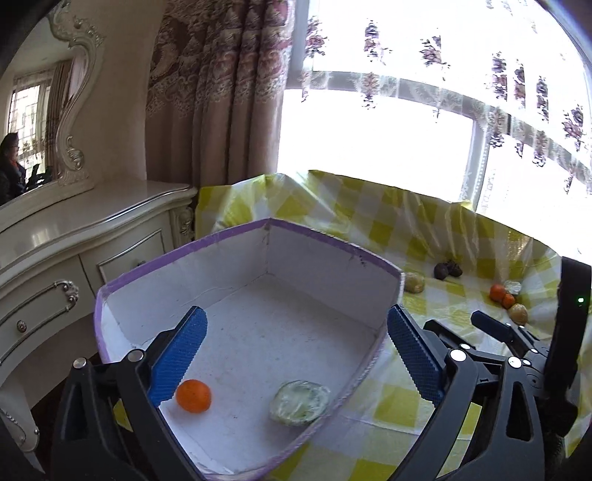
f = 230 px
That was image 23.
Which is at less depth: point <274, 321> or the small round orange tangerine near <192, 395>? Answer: the small round orange tangerine near <192, 395>
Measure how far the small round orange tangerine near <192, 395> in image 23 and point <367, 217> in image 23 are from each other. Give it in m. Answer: 0.549 metres
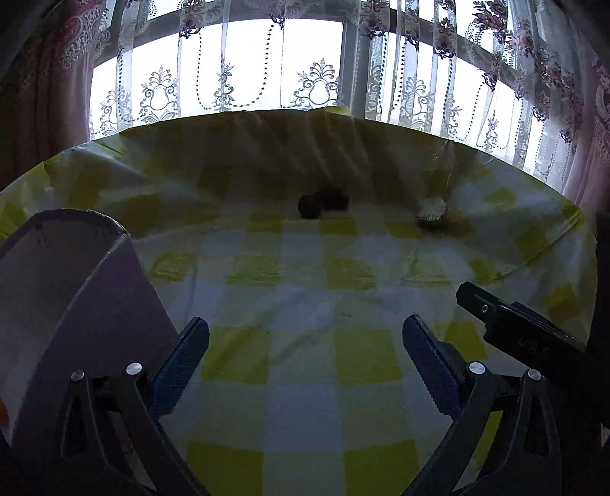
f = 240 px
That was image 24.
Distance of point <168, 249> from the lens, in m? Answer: 0.292 metres
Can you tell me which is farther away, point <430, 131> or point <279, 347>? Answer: point <430, 131>
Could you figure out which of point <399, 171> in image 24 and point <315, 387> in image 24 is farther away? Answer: point <399, 171> in image 24
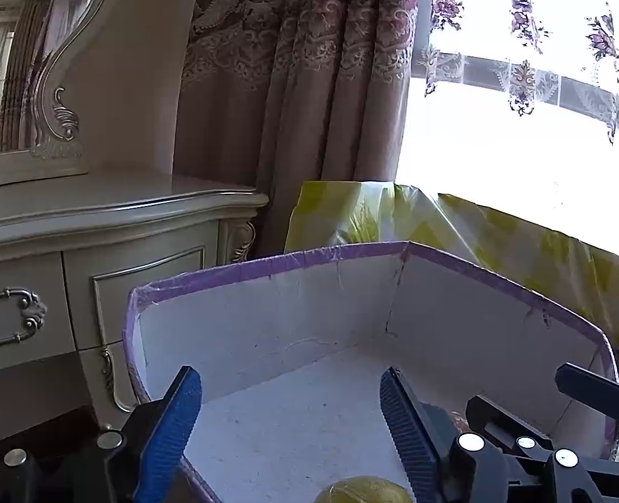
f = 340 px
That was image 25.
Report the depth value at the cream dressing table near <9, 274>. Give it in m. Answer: 0.300 metres
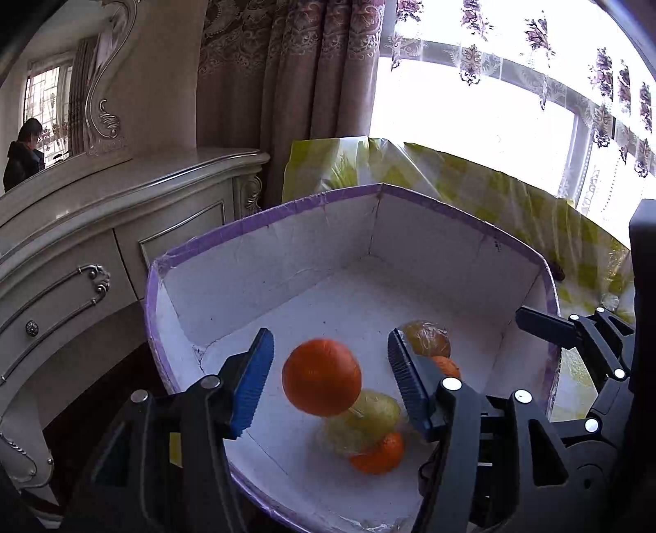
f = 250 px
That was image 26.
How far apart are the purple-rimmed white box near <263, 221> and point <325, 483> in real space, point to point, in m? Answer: 0.229 metres
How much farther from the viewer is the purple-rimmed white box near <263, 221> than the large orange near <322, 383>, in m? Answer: 0.114 metres
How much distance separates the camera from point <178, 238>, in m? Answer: 0.400 metres
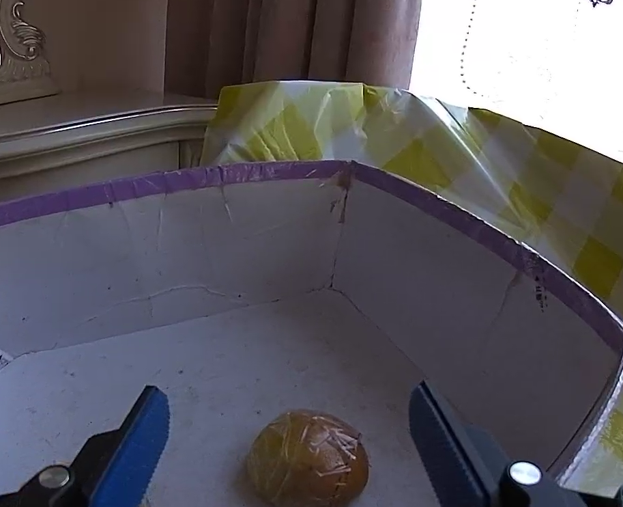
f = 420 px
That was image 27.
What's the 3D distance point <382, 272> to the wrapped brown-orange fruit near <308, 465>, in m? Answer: 0.170 metres
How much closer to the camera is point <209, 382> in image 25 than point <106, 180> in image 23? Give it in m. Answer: 0.371 metres
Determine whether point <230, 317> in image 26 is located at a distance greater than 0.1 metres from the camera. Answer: yes
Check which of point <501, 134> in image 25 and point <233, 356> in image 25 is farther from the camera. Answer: point <501, 134> in image 25
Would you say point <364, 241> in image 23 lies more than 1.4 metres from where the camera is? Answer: no
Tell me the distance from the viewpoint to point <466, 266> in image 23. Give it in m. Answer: 0.499 metres
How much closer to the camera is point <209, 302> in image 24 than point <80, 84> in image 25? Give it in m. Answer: 0.385 metres
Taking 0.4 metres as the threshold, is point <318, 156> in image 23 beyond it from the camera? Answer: yes
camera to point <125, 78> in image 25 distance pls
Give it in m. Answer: 0.703 metres
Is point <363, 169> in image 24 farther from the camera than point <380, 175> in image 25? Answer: no
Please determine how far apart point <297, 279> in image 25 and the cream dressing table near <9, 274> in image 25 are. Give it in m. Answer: 0.353 metres
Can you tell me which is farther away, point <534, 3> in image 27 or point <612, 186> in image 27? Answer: point <534, 3> in image 27
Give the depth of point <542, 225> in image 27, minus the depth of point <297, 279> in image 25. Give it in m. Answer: 0.144 metres
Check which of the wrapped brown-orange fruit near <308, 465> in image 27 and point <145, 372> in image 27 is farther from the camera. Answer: point <145, 372> in image 27
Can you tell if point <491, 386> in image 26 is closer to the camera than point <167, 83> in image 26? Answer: yes
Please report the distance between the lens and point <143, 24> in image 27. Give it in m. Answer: 0.798 metres
